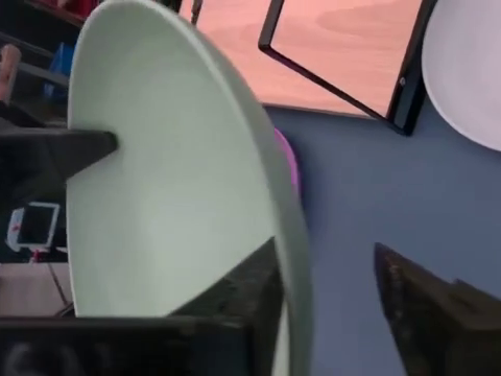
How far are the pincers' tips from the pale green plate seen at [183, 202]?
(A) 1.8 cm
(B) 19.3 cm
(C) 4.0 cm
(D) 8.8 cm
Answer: D
